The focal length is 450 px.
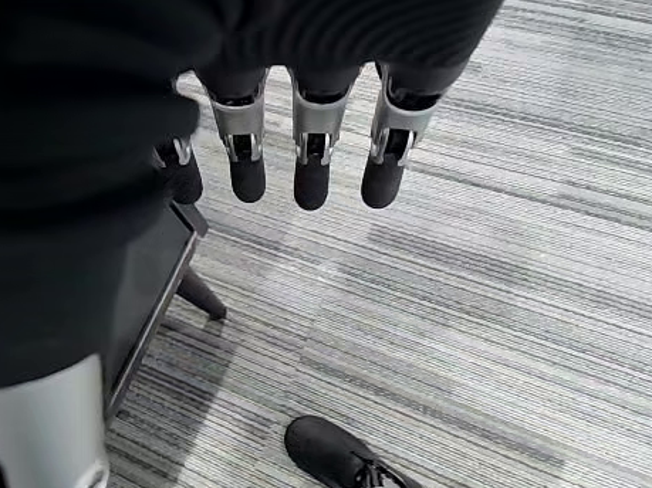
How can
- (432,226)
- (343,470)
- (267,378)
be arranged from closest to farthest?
(343,470) → (267,378) → (432,226)

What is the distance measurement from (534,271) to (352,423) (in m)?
0.309

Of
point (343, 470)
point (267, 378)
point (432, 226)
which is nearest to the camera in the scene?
point (343, 470)

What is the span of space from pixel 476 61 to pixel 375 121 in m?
0.705

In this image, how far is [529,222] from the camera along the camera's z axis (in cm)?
64.9

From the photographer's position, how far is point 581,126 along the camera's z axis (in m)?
0.706

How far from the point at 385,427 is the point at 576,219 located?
378mm

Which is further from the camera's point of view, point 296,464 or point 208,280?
point 208,280

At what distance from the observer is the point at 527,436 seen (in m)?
0.528

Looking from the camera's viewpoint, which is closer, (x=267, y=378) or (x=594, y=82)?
(x=267, y=378)

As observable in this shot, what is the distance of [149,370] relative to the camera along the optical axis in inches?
22.90

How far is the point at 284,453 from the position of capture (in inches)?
20.74

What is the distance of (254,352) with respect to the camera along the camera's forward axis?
58.6cm

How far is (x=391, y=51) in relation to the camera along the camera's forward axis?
0.279 feet

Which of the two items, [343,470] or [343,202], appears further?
[343,202]

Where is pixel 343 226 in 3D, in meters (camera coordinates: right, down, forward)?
(0.024, -0.025, 0.664)

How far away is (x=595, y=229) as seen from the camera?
63.8 centimetres

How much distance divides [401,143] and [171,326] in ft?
1.773

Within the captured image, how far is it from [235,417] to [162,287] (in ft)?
0.839

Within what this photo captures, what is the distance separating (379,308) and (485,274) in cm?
14.5

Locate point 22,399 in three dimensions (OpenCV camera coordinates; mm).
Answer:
(-44, 22, 59)

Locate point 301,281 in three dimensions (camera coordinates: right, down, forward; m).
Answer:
(-0.034, 0.053, 0.629)

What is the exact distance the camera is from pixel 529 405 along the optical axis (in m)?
0.544
